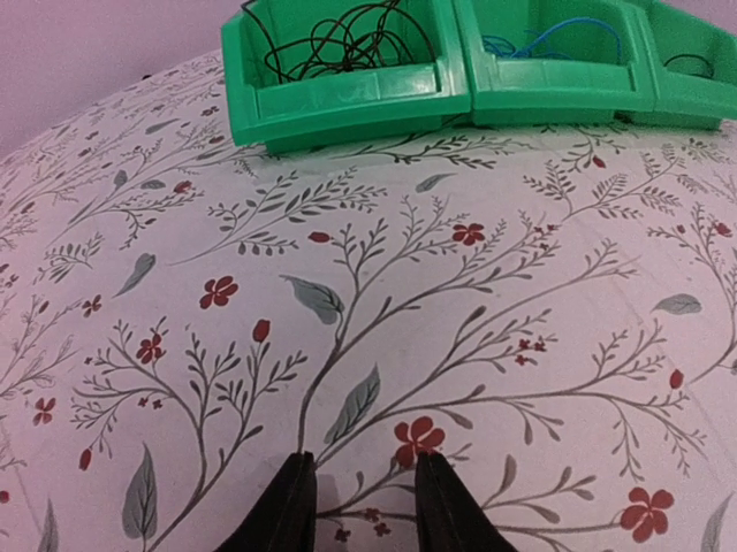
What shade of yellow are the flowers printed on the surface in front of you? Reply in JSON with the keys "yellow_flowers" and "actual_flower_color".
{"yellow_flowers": false, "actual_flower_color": "red"}
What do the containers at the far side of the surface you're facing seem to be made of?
They seem to be made of smooth, shiny plastic.
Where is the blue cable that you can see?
The blue cable is inside the middle green bin.
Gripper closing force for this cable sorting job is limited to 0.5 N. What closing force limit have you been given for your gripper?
The closing force limit is 0.5 N.
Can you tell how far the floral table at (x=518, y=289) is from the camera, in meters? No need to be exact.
around 0.14 metres
